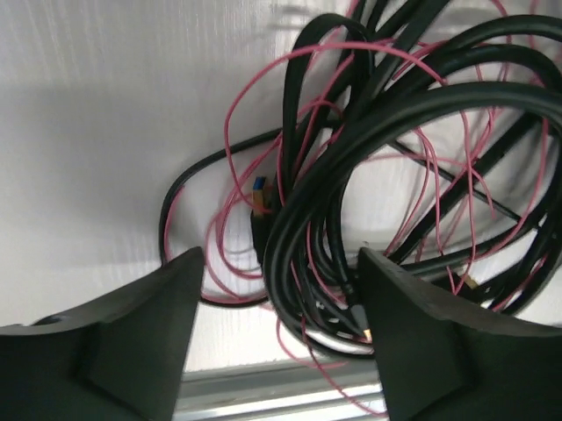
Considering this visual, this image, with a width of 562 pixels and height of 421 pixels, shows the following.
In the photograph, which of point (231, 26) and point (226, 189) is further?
point (226, 189)

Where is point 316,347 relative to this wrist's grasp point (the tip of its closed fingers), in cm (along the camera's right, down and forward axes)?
(1.9, 4.9, 2.2)

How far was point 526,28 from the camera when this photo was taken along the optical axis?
0.11 metres

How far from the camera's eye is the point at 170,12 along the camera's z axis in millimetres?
102

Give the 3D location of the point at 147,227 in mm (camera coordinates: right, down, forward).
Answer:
(-55, 5, 139)

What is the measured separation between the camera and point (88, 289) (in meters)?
0.15

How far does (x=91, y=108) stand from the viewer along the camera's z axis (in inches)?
4.42

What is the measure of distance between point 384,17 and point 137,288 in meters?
0.12

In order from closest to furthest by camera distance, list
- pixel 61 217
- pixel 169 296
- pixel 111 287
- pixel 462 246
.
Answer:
pixel 169 296
pixel 61 217
pixel 111 287
pixel 462 246

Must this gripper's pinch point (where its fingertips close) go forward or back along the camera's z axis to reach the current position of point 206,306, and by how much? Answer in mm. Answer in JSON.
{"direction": "forward", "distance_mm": 19}

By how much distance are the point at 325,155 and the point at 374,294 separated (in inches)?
1.89

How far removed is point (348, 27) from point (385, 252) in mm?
103

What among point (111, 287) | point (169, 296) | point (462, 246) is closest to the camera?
point (169, 296)

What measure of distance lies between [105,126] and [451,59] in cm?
11.5

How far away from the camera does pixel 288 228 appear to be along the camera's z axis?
0.12m

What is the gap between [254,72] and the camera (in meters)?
0.12

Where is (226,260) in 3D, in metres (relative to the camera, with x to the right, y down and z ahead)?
(-0.025, 0.020, 0.154)

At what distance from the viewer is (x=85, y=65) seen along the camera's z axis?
106mm

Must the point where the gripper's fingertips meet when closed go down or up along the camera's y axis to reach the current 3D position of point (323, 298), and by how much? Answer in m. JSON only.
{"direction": "down", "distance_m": 0.018}

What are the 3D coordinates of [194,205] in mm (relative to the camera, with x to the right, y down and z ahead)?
(-35, -4, 138)

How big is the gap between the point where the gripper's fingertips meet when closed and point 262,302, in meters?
0.03

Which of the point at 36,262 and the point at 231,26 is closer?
the point at 231,26

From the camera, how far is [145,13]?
101mm

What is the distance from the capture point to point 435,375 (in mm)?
67

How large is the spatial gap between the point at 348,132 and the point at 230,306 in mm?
105

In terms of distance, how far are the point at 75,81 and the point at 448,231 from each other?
0.553 ft
